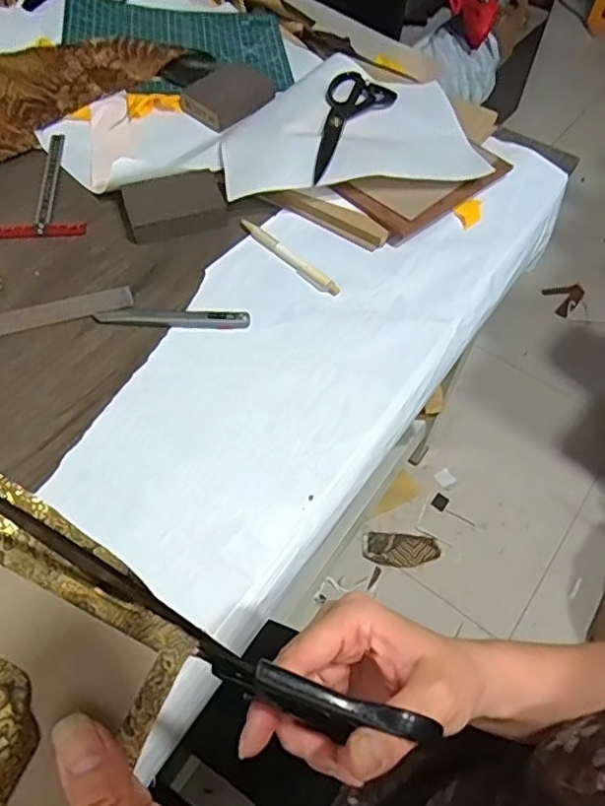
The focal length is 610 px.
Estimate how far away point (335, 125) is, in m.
0.694
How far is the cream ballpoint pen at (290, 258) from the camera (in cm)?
62.1
